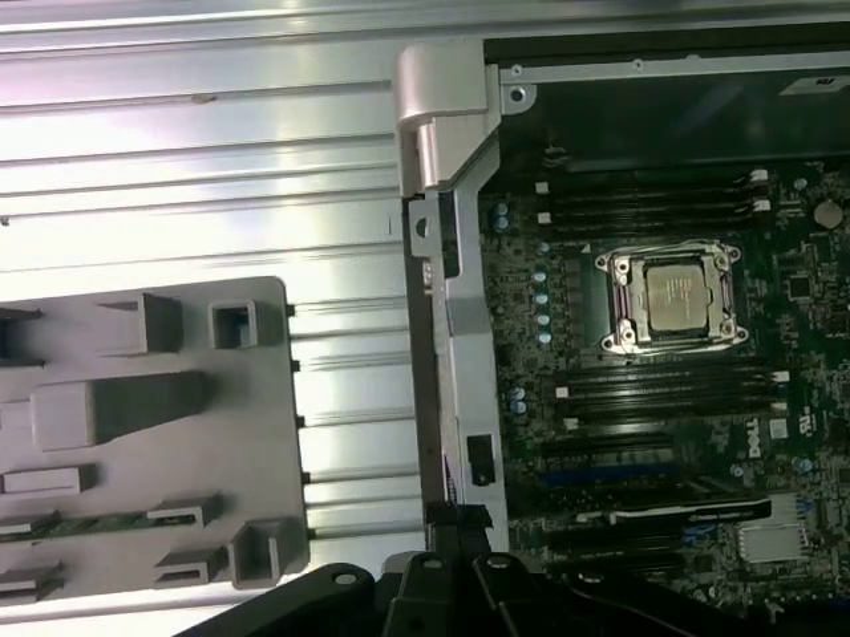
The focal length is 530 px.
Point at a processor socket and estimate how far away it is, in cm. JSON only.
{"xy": [671, 291], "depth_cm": 35.3}
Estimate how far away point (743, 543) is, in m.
0.348
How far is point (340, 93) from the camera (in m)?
0.380
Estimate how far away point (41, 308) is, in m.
0.364
